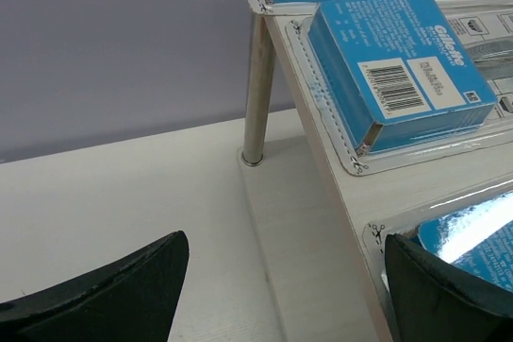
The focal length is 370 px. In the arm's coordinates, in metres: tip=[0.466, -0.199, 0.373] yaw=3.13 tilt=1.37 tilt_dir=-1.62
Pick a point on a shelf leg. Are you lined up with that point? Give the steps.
Shelf leg: at (260, 50)
Spot straight below the gripper: (249, 340)
Error right in the image ≈ -0.016 m (measured parallel to the ground, though from here the point appears right of the landing spot)
Error up in the image ≈ 0.198 m
Image right, in the arm's axes = (cos(yaw), sin(yaw)) = (cos(3.13), sin(3.13)) = (-1.000, 0.012)
Image up, in the arm's axes = (-sin(yaw), cos(yaw)) = (-0.012, -1.000)
Move = error right × image right + error up × image up = -0.016 × (-1.000, 0.012) + 0.198 × (-0.012, -1.000) = (0.014, -0.198) m
Target = tip + move = (0.466, -0.199) + (0.014, -0.198) = (0.480, -0.397) m
Length of the move = √(0.014² + (-0.198)²) = 0.198 m
Lined up (within 0.02 m)? 0.198 ≥ 0.02, so no
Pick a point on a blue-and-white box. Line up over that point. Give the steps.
Blue-and-white box: at (405, 83)
Spot straight below the gripper: (249, 340)
Error right in the image ≈ 0.052 m
Error up in the image ≈ 0.074 m
Image right, in the arm's axes = (cos(yaw), sin(yaw)) = (cos(3.13), sin(3.13)) = (-1.000, 0.012)
Image up, in the arm's axes = (-sin(yaw), cos(yaw)) = (-0.012, -1.000)
Move = error right × image right + error up × image up = 0.052 × (-1.000, 0.012) + 0.074 × (-0.012, -1.000) = (-0.053, -0.073) m
Target = tip + move = (0.466, -0.199) + (-0.053, -0.073) = (0.413, -0.272) m
Length of the move = √((-0.053)² + (-0.073)²) = 0.090 m
Already lined up (within 0.02 m)? 0.090 ≥ 0.02, so no
